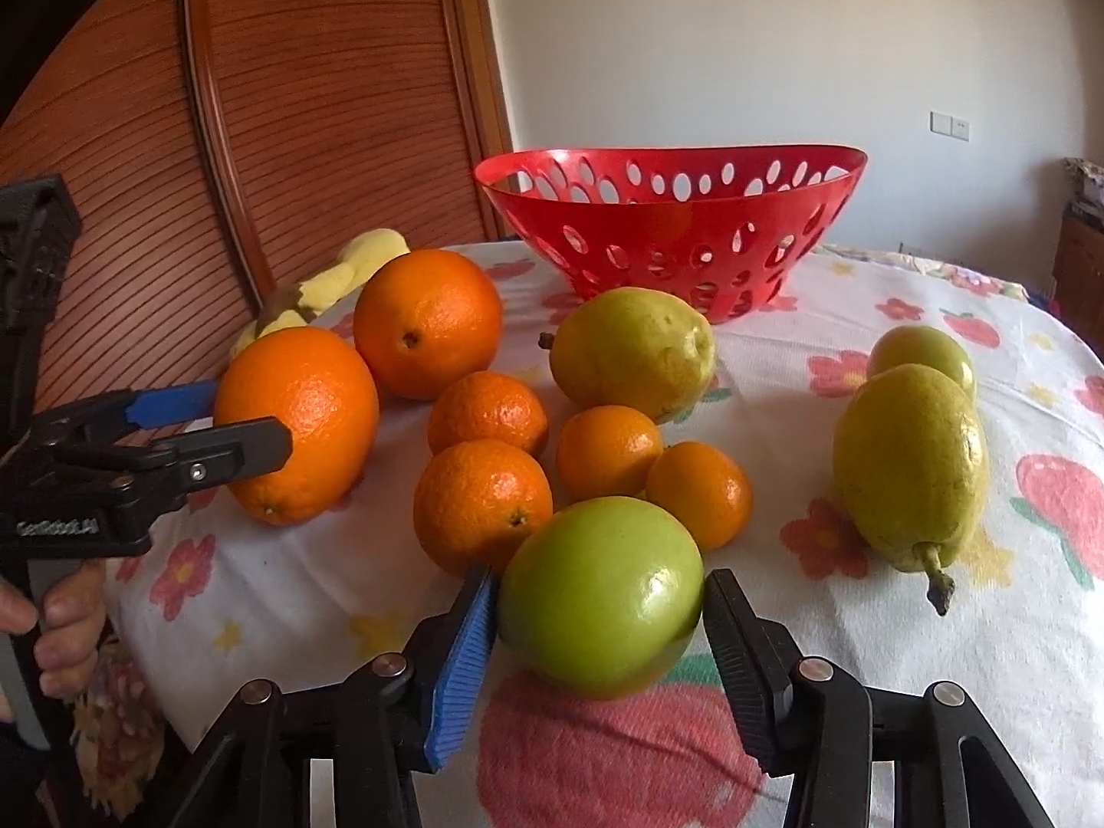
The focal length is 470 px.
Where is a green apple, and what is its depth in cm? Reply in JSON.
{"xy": [602, 593], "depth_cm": 9.3}
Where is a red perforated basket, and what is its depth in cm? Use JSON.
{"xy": [713, 226], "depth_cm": 18.1}
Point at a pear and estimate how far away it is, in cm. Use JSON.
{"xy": [909, 458], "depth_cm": 11.4}
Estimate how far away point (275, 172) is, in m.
0.599
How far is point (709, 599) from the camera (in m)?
0.102
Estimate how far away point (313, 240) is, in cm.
73.1
